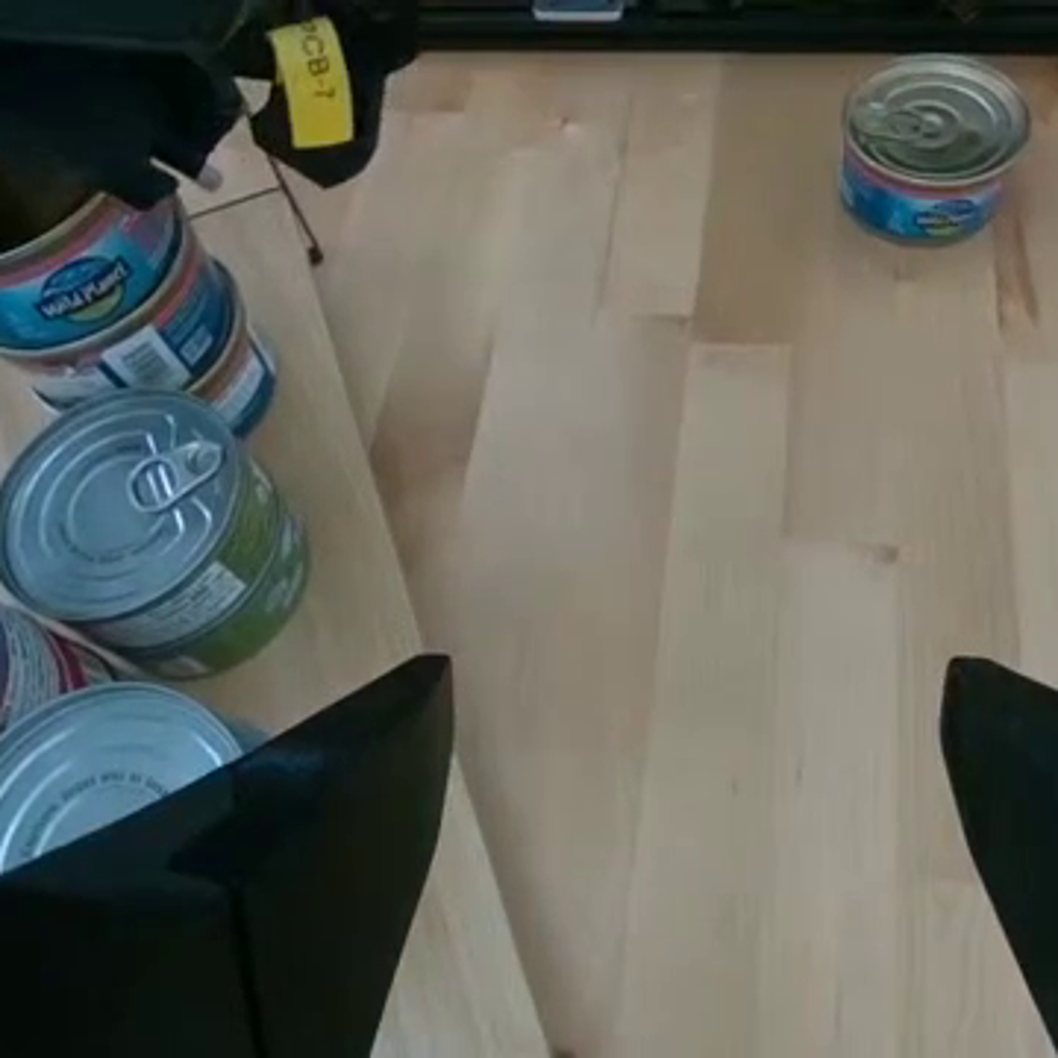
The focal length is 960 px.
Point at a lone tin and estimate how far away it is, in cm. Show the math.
Position in the image: (933, 148)
Edge pixels: (927, 241), (942, 57)
Size in pixels = √((942 − 927)² + (241 − 57)²) = 185 px
True size ≈ 8.7 cm
Distance = focal length × true size ÷ size in pixels = 960 × 8.7 ÷ 185 = 45.1 cm
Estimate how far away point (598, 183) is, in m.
0.496
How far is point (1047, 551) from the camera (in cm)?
38.3
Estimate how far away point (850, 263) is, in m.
0.458
